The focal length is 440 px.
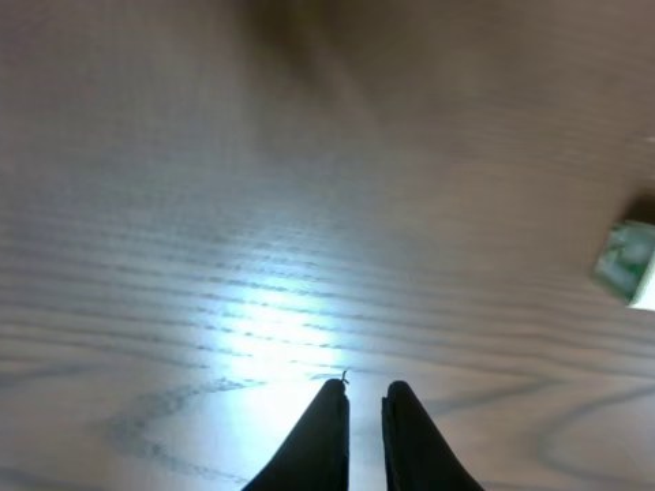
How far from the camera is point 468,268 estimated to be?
0.189m

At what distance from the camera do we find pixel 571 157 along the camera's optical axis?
175 millimetres

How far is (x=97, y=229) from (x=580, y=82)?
0.191m

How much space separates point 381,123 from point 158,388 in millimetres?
144

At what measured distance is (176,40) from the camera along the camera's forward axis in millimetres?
148

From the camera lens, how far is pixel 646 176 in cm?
18.1

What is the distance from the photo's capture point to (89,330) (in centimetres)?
18.2

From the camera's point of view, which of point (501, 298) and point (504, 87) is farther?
point (501, 298)

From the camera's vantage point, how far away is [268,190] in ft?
0.554

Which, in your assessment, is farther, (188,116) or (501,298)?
(501,298)

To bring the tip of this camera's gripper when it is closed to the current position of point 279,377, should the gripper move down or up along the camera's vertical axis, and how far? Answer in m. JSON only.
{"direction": "down", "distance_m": 0.025}

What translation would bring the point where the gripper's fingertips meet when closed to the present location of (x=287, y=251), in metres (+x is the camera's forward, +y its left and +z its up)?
(0.084, 0.023, 0.032)

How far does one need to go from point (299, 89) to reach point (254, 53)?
0.73 inches

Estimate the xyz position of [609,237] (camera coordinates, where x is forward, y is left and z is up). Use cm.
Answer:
(19.0, -12.8, 0.3)

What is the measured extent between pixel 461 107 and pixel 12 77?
15.1 cm

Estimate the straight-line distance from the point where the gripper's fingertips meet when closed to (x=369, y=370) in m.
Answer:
0.111

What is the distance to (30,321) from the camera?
179 millimetres

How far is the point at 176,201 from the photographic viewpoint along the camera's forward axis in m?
0.167

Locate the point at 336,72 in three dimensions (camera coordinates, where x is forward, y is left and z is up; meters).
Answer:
(0.156, -0.003, 0.061)

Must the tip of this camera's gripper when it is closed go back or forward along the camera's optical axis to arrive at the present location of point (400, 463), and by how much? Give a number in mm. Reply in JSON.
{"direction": "back", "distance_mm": 30}

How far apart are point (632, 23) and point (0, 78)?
0.221 m

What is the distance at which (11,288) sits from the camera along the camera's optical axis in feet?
0.569

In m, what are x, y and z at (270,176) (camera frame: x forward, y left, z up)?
(0.167, 0.021, 0.026)

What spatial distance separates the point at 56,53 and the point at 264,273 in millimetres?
100
